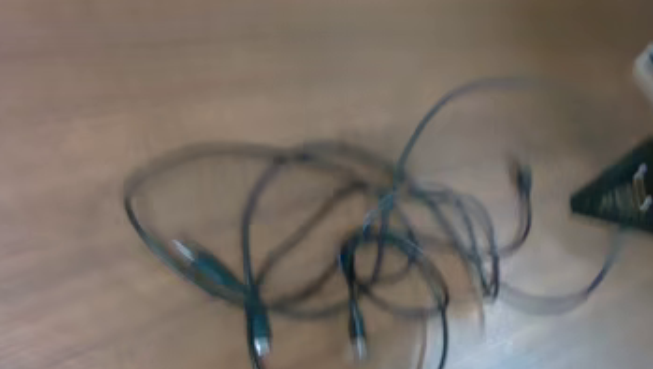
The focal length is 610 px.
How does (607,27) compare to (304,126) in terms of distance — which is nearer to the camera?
(304,126)

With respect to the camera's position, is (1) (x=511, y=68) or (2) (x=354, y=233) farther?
(1) (x=511, y=68)

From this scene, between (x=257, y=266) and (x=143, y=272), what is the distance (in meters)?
0.07

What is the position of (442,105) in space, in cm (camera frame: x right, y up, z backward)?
(10.4, 6.9, -53.4)

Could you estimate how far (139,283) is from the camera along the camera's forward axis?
368 mm

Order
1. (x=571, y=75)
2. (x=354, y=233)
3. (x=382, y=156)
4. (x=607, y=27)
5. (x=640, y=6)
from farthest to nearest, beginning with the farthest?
(x=640, y=6) → (x=607, y=27) → (x=571, y=75) → (x=382, y=156) → (x=354, y=233)

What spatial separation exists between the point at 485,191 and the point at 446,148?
50 millimetres

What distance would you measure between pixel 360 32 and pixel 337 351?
0.893 ft

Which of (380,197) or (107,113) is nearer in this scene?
(107,113)

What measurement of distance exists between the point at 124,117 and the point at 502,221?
30.6cm

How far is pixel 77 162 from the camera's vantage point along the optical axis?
0.38 metres

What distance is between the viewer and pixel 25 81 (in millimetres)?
390

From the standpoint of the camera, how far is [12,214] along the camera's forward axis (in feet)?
1.17

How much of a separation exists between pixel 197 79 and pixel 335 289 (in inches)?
6.93

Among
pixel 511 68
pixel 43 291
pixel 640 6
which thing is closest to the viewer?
pixel 43 291

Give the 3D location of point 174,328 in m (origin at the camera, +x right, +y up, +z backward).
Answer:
(-0.088, -0.085, -0.365)

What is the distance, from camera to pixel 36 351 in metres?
0.33

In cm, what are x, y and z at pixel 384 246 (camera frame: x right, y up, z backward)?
(4.4, -4.6, -44.8)

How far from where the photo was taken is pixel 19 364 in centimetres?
32.8

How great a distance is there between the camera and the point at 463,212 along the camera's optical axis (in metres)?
0.49

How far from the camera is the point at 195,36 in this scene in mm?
455

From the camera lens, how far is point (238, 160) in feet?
1.41

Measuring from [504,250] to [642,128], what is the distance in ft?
0.95
